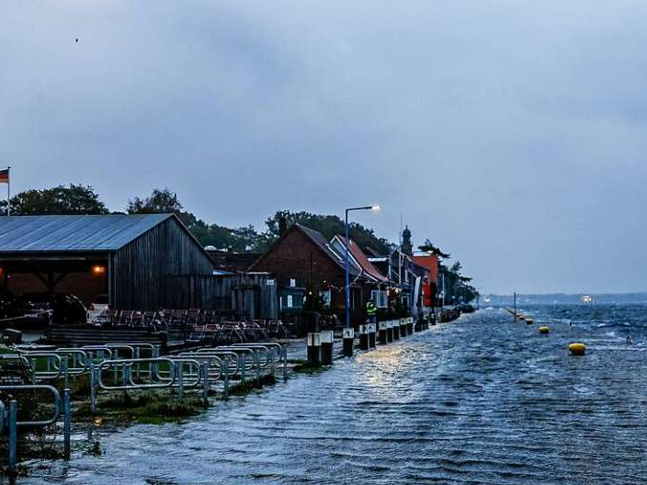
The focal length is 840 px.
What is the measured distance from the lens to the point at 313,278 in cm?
6104

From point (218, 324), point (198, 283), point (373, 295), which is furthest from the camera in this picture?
point (373, 295)

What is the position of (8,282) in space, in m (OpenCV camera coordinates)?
(-19.75, 2.55, 53.64)

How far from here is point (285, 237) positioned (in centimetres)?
6661

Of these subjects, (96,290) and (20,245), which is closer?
(20,245)

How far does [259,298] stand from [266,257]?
2520 cm

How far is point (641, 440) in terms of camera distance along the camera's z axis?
12.2 m

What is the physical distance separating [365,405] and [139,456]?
21.6ft

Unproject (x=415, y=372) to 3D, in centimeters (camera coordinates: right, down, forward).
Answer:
(279, 393, 2509)

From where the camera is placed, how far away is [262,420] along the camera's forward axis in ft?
45.3

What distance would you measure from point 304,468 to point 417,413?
587cm

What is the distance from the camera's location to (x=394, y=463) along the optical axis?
33.3 ft

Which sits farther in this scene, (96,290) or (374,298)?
(374,298)

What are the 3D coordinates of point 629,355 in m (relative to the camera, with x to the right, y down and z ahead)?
(13.73, 5.05, 36.93)

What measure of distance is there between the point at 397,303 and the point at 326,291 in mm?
7503

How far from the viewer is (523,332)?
6620cm

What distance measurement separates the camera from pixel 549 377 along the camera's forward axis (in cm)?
2378

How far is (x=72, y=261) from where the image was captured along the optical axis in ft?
127

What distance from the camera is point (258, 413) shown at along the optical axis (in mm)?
14629

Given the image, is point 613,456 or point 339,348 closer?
point 613,456

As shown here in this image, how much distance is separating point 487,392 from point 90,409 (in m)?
9.26

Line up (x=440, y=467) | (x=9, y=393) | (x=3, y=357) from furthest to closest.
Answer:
(x=3, y=357), (x=9, y=393), (x=440, y=467)

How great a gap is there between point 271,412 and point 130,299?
81.2 feet
